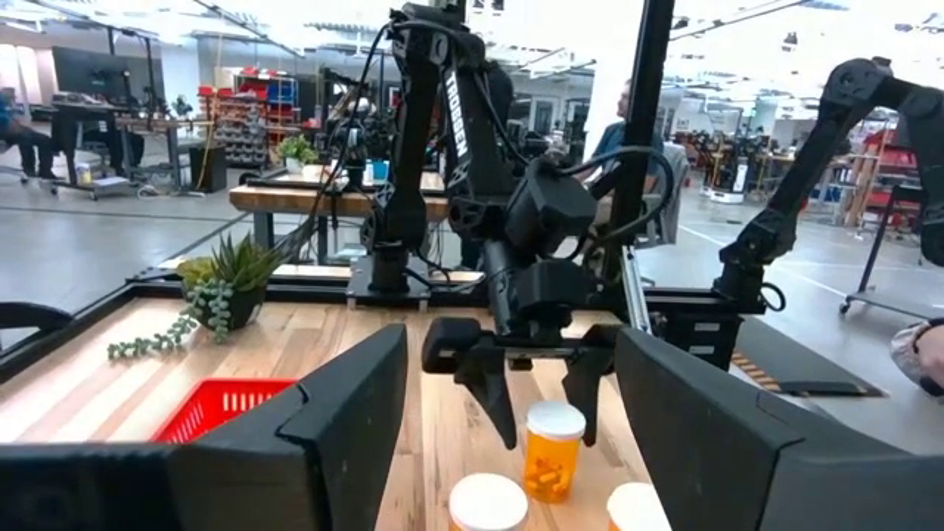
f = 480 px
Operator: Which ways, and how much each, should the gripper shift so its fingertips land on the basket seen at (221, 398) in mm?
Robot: left by 222 millimetres, then down by 180 millimetres, then forward by 238 millimetres
